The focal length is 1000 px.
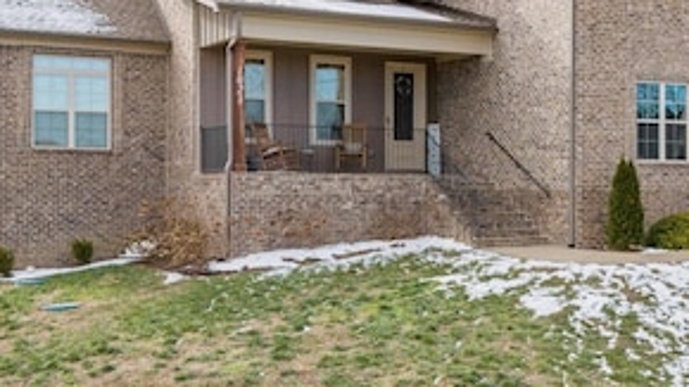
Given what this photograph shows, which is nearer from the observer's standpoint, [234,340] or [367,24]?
[234,340]

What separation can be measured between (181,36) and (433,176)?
5156 millimetres

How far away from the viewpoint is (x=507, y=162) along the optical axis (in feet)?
56.7

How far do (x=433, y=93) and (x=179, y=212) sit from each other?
532cm

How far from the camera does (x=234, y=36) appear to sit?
16.0 m

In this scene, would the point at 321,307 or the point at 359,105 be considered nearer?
the point at 321,307

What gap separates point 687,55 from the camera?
16283 millimetres

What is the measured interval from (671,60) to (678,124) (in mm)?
1089

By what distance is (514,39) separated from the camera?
56.0 feet

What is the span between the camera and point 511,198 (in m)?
16.4

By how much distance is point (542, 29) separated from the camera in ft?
53.2

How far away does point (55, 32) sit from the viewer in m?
17.9

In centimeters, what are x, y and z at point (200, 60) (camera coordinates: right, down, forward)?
(-240, -228, 1776)

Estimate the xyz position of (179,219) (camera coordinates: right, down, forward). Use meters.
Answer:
(-2.75, 0.45, 17.70)

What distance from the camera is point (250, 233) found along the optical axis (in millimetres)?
16002

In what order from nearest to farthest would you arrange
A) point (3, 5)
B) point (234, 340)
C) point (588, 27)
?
point (234, 340) < point (588, 27) < point (3, 5)

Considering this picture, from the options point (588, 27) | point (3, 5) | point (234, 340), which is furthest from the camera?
point (3, 5)

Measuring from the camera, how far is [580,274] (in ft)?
39.9

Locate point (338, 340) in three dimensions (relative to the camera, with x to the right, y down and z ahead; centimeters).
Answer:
(-4, 154, 1059)

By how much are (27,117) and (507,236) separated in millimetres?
8402

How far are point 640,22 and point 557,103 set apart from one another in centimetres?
198

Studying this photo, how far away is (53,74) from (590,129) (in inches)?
365

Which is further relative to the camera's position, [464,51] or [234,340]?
[464,51]
